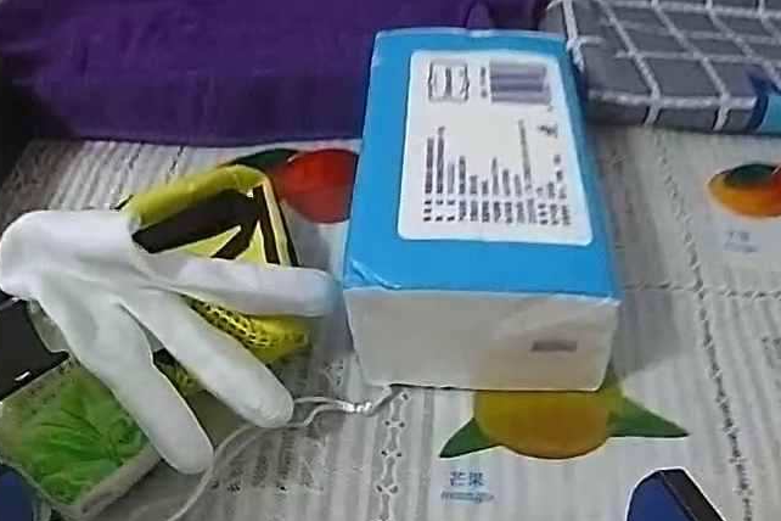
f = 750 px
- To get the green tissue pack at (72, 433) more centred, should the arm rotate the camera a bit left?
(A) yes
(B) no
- A
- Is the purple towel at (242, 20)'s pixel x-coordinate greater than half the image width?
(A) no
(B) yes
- A
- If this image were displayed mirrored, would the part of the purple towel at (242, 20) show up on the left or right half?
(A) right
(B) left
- A
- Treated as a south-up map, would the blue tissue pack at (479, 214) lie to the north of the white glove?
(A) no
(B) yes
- A
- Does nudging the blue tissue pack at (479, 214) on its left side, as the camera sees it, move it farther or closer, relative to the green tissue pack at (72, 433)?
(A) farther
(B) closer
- A
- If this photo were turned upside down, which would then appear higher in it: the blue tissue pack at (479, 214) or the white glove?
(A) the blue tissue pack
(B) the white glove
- B
